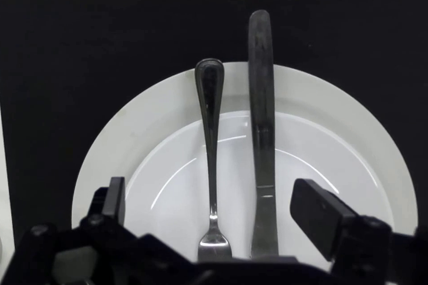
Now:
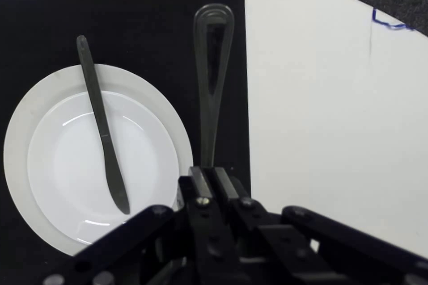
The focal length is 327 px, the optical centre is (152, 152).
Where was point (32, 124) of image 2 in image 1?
[129, 154]
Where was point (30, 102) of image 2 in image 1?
[132, 118]
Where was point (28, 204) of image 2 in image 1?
hidden
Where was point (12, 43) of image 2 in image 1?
[99, 11]
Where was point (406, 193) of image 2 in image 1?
out of view
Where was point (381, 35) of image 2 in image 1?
out of view
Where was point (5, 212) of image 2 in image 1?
hidden
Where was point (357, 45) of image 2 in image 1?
out of view
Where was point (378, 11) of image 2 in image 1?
out of view
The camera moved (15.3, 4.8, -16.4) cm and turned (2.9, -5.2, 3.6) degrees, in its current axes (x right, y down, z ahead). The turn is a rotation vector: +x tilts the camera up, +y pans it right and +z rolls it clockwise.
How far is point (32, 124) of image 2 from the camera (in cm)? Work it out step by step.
In image 1: (129, 154)
Lens distortion: small
With the camera's turn undone = (129, 154) rotated by (-2.9, 5.2, -3.6) degrees = (159, 171)
Parallax in x = 159 - 32 = 127 px
Pixels from centre = 159 - 152 = 7 px
Depth = (focal length * move right - pixels from centre * move ahead) / parallax = (327 * 15.3 - 7 * (-16.4)) / 127 = (5003.1 - (-114.8)) / 127 = 5117.9 / 127 = 40.3 cm
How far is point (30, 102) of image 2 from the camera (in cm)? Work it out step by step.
In image 1: (132, 118)
Lens distortion: small
With the camera's turn undone = (132, 118) rotated by (-2.9, 5.2, -3.6) degrees = (160, 135)
Parallax in x = 160 - 30 = 130 px
Pixels from centre = 160 - 152 = 8 px
Depth = (focal length * move right - pixels from centre * move ahead) / parallax = (327 * 15.3 - 8 * (-16.4)) / 130 = (5003.1 - (-131.2)) / 130 = 5134.3 / 130 = 39.5 cm
